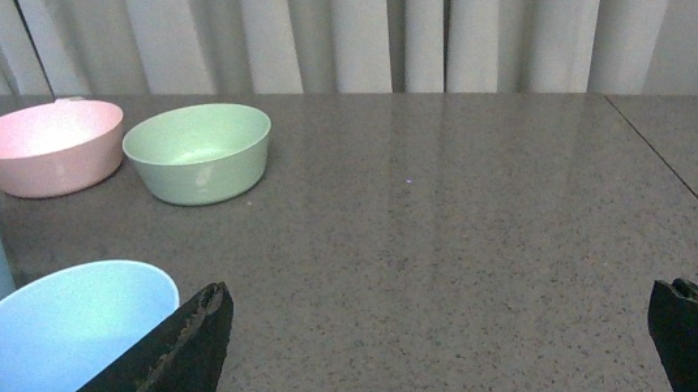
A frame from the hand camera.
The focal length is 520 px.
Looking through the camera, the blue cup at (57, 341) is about 22.9 centimeters away.
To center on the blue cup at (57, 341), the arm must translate left.
